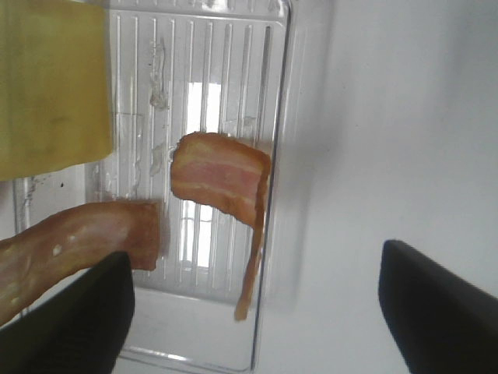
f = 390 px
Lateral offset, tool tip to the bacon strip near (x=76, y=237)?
Estimate: 10.1 cm left.

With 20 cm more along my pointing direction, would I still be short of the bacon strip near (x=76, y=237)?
no

